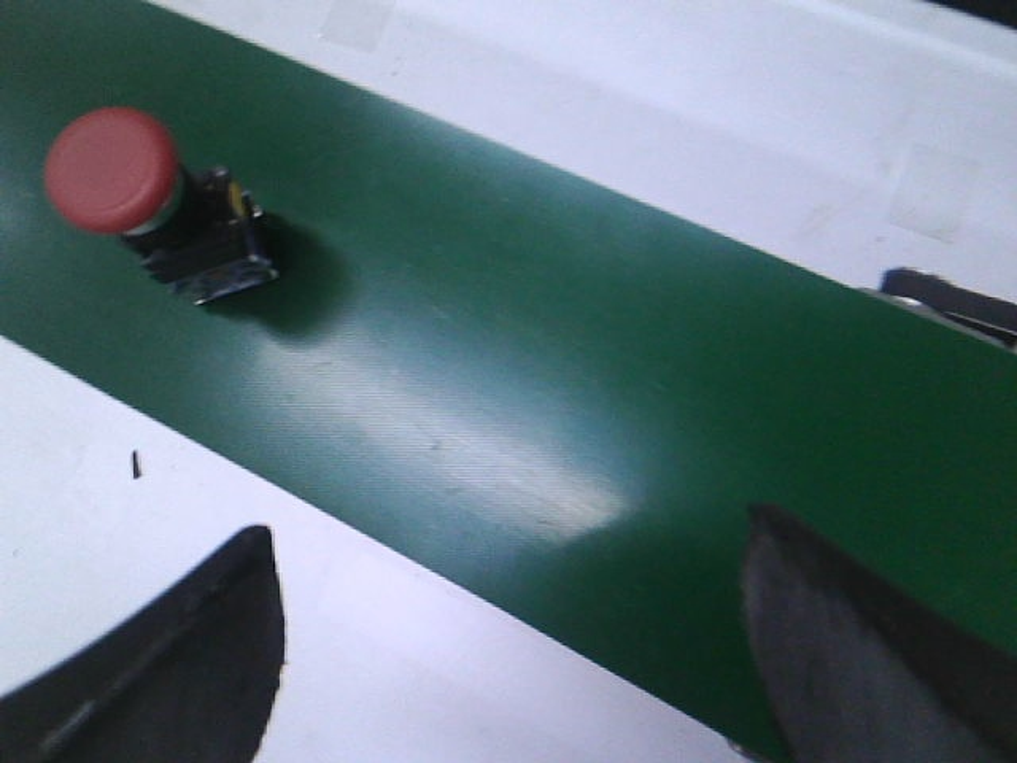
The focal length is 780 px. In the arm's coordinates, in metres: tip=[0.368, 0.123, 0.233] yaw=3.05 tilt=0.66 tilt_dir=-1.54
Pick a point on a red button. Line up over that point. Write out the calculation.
Red button: at (112, 162)
Spot straight below the gripper: (563, 590)
Gap right in the picture ≈ -0.105 m
Gap up in the picture ≈ 0.105 m
Picture right, in the arm's axes = (cos(yaw), sin(yaw)) = (cos(3.05), sin(3.05)) = (-0.996, 0.091)
Picture up, in the arm's axes = (-sin(yaw), cos(yaw)) = (-0.091, -0.996)
Move = gap right · picture right + gap up · picture up = -0.105 · (-0.996, 0.091) + 0.105 · (-0.091, -0.996) = (0.095, -0.114) m
New position = tip + move = (0.368, 0.123) + (0.095, -0.114) = (0.463, 0.009) m
Distance to move = √(0.095² + (-0.114)²) = 0.148 m
Lined up before moving (within 0.02 m)? 0.148 ≥ 0.02, so no
